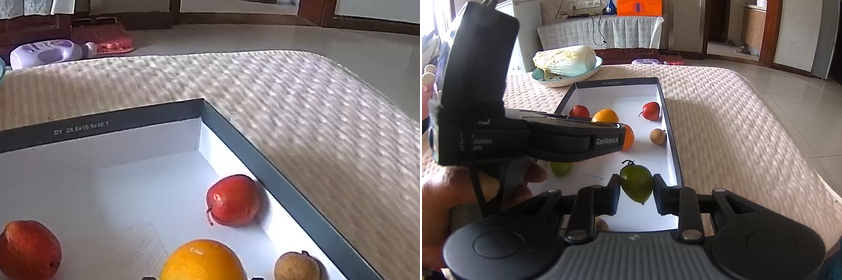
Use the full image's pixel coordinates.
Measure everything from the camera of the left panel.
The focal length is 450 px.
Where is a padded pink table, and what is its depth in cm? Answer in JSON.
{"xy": [386, 144], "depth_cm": 38.3}
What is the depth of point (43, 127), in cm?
27.6
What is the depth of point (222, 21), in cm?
239.0
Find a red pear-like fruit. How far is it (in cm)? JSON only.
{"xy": [27, 252], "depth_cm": 20.2}
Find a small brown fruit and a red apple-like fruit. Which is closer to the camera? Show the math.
Small brown fruit: pixel (297, 273), depth ≈ 22.2 cm
Red apple-like fruit: pixel (234, 199), depth ≈ 25.6 cm
Compare the depths: 22.2 < 25.6
Closer to the camera: small brown fruit
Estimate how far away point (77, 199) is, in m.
0.276
